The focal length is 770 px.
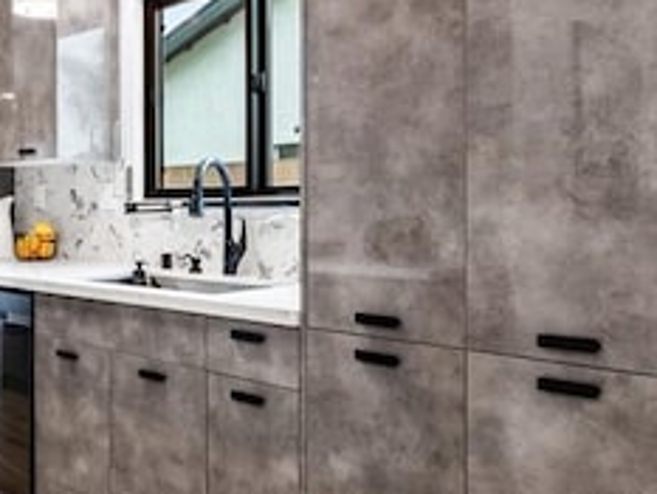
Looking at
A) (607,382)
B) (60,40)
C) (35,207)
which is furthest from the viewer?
(35,207)

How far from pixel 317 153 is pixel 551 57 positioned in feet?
1.99

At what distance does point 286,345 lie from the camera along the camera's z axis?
2.05 metres

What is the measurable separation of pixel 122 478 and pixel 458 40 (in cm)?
168

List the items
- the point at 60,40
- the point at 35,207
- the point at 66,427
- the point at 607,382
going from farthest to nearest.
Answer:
the point at 35,207 → the point at 60,40 → the point at 66,427 → the point at 607,382

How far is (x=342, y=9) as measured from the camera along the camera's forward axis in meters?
1.92

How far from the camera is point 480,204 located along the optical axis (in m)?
1.73

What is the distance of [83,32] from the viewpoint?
10.9 feet

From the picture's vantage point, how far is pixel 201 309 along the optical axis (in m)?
2.19

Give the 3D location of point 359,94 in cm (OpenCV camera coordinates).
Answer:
(6, -37, 190)

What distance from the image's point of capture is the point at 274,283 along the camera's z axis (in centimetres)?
283

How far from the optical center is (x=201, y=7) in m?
3.25

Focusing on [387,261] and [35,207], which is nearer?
[387,261]

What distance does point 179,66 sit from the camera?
3.36 meters

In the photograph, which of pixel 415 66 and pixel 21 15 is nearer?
pixel 415 66

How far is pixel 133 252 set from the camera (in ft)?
11.2

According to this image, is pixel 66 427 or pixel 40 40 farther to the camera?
pixel 40 40

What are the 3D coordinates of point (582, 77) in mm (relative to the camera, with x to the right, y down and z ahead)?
(471, -334, 1593)

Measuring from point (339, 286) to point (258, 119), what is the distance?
1.29m

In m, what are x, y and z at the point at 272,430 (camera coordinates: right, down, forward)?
(-0.17, 0.48, 2.08)

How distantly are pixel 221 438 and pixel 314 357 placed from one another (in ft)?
1.38

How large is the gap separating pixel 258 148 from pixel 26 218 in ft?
5.34

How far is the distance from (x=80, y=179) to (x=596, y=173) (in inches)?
106
